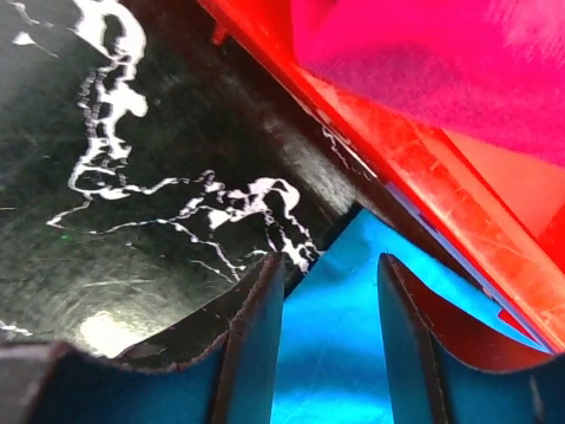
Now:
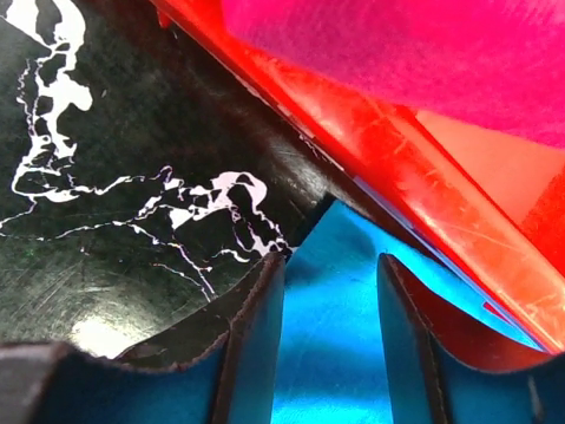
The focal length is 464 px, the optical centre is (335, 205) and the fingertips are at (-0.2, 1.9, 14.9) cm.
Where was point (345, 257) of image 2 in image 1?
[369, 262]
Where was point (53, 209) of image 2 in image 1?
[106, 205]
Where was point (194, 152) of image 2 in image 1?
[234, 159]
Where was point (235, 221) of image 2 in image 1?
[268, 224]
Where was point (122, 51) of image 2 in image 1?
[175, 63]
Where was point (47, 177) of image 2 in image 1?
[103, 176]
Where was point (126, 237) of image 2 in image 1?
[169, 235]
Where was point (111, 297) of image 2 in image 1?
[152, 289]
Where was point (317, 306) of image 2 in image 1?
[340, 308]
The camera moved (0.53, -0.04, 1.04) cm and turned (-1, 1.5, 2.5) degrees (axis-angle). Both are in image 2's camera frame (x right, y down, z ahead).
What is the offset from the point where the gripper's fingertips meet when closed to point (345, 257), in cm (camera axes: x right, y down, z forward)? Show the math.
Same point in image 1: (369, 262)
Lens distortion: small
With the camera's turn undone = (369, 262) rotated by (1, -1.5, -2.5) degrees = (359, 252)
Shift in x = 359 − 345 = 14 px
Pixels from centre = 359 − 335 = 24 px
Depth = (focal length × move right − pixels from centre × move ahead) / shift = (464 × 0.53 − 24 × 1.04) / 14 = (245.92 − 24.96) / 14 = 220.96 / 14 = 15.8 cm
Right of the camera = (x − centre x) × depth / focal length = (345 − 335) × 15.8 / 464 = 0.3 cm
Down from the camera = (y − centre y) × depth / focal length = (257 − 205) × 15.8 / 464 = 1.8 cm
From the fingertips = (right, down, depth) − fingertips = (0.3, 1.8, 15.8) − (-0.2, 1.9, 14.9) = (0.5, -0.1, 0.9) cm
Between the fingers? maybe
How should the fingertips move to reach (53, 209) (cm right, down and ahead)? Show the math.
Same point in image 1: (106, 205)
Lens distortion: small
With the camera's turn undone = (106, 205) rotated by (1, -1.5, -2.5) degrees = (91, 207)
Shift in x = 91 − 53 = 38 px
Pixels from centre = 91 − 335 = -244 px
Depth = (focal length × move right − pixels from centre × move ahead) / shift = (464 × 0.53 − (-244) × 1.04) / 38 = (245.92 − (-253.76)) / 38 = 499.68 / 38 = 13.1 cm
Right of the camera = (x − centre x) × depth / focal length = (53 − 335) × 13.1 / 464 = -8.0 cm
Down from the camera = (y − centre y) × depth / focal length = (209 − 205) × 13.1 / 464 = 0.1 cm
From the fingertips = (right, down, depth) − fingertips = (-8.0, 0.1, 13.1) − (-0.2, 1.9, 14.9) = (-7.8, -1.8, -1.8) cm
Between the fingers? no
